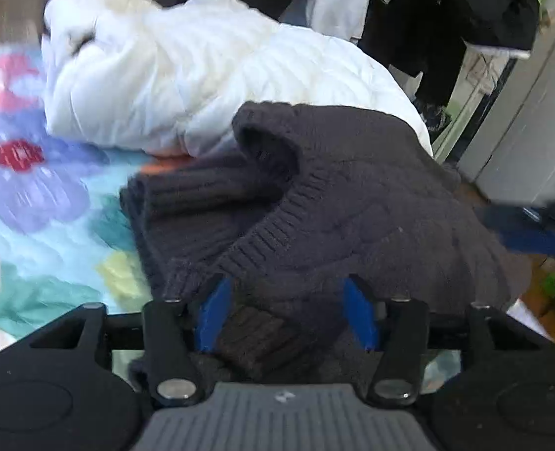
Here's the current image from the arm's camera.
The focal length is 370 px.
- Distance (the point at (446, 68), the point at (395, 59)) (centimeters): 24.5
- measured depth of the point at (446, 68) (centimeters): 116.4
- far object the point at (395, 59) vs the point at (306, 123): point at (395, 59)
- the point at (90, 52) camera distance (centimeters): 22.3
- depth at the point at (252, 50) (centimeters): 34.2
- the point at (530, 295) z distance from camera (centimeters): 182.7
